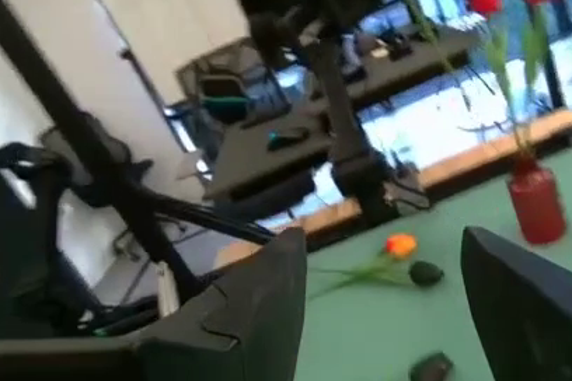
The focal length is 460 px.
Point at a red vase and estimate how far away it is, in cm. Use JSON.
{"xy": [533, 194], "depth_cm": 55.6}
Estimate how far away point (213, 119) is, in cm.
223.0
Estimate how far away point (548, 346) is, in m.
0.07
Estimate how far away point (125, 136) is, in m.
3.57
